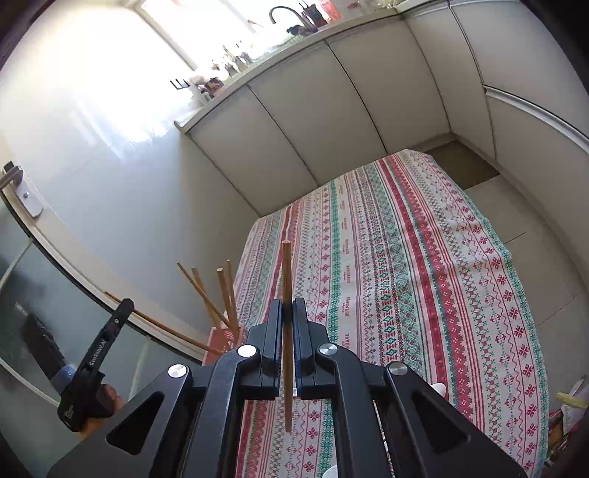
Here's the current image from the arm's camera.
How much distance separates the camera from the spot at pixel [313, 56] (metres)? 0.698 metres
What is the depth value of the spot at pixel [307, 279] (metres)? 0.469 metres
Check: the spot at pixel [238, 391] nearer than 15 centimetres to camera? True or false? true
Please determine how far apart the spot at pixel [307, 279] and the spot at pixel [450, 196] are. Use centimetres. 35.2 centimetres
